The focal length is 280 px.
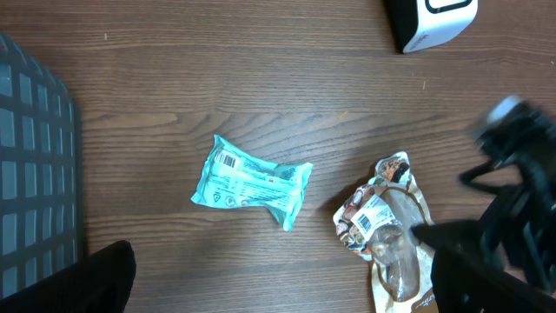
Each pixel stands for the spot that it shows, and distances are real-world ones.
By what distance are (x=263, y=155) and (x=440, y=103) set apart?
0.272 m

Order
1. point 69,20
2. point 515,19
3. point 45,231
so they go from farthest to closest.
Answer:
point 515,19 → point 69,20 → point 45,231

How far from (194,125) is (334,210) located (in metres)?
0.211

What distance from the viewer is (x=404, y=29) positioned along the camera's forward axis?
0.381 meters

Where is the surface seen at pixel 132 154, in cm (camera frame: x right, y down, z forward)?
(-17.8, -0.4, 34.0)

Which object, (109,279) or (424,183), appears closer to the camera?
(109,279)

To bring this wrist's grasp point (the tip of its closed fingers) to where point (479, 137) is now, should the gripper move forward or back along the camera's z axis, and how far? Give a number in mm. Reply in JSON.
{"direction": "forward", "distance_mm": 113}

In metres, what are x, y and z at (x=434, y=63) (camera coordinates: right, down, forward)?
(0.230, -0.140, 0.415)

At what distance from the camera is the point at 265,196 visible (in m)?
0.328

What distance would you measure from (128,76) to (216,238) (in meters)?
0.227

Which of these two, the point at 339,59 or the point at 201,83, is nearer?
the point at 201,83

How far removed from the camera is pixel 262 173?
0.333 metres

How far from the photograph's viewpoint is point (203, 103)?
14.07 inches

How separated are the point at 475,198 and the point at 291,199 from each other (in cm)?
28.4

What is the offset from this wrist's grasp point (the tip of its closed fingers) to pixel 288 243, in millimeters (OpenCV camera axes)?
(13, 76, 266)

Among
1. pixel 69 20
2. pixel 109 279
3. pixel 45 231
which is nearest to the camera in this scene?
pixel 109 279

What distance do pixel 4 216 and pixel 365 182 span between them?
0.362 metres

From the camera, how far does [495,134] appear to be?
19.9 centimetres

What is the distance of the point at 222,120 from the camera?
36.0cm

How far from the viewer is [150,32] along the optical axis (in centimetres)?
35.4

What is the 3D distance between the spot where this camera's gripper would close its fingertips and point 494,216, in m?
0.195

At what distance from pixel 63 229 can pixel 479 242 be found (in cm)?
37.0

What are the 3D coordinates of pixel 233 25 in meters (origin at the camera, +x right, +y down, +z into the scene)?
(-0.061, -0.174, 0.371)

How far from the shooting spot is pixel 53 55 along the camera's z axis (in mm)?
334

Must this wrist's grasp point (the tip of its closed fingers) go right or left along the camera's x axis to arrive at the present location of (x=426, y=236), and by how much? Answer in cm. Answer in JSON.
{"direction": "right", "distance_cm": 13.3}

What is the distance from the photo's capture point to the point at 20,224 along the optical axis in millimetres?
212

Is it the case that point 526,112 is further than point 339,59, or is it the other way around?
point 339,59
